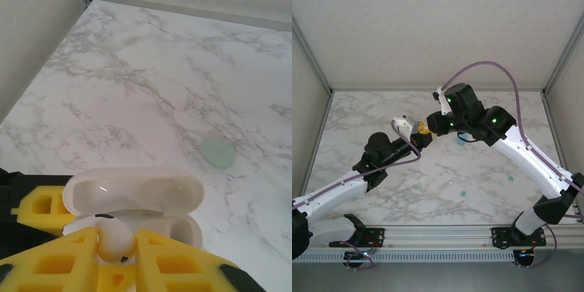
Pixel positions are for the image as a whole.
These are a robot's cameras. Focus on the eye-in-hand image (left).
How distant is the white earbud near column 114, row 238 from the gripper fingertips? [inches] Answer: Something like 0.4 inches.
